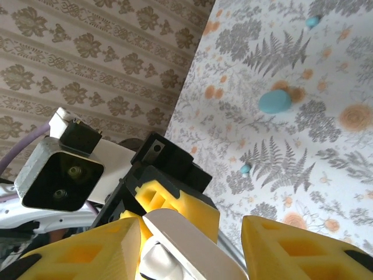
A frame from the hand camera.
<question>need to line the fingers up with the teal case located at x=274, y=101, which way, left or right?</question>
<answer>right</answer>
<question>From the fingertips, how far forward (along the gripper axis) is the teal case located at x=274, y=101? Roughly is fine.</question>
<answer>34 centimetres</answer>
